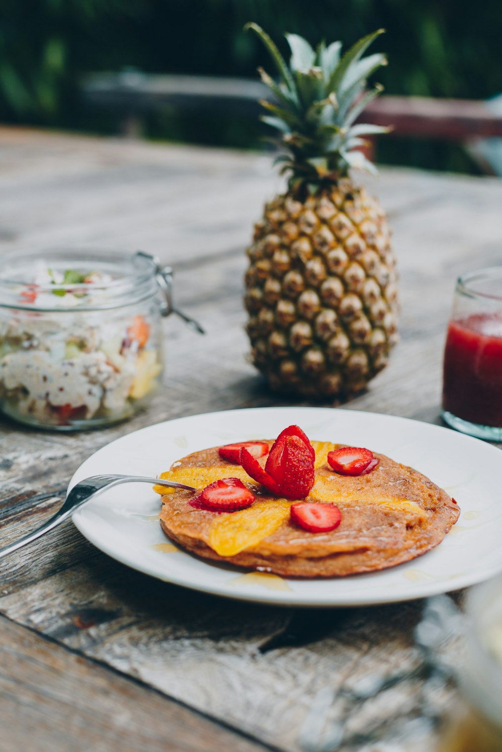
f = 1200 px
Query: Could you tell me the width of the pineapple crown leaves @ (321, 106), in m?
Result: ~0.101 m
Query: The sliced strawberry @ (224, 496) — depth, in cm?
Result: ~64.9 cm
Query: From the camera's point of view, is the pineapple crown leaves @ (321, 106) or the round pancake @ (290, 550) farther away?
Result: the pineapple crown leaves
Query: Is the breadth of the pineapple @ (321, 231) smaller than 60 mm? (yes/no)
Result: no
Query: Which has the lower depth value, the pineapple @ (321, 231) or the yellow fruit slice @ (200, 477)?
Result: the yellow fruit slice
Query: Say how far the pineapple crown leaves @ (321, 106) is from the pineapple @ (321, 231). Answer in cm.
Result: ~8.9 cm
